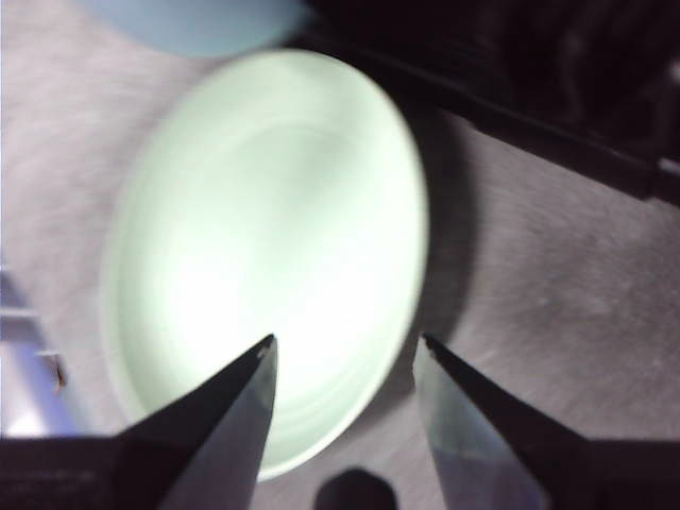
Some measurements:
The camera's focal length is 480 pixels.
[request] What horizontal-and-vertical displacement aligns the gripper with the green plate located at [272, 213]? Give it in m.
[reply] 0.040 to the left / 0.000 up
[request] What's the approach distance from the fingertips to the green plate located at [272, 213]? Give it in m. Just the number.
[reply] 0.131
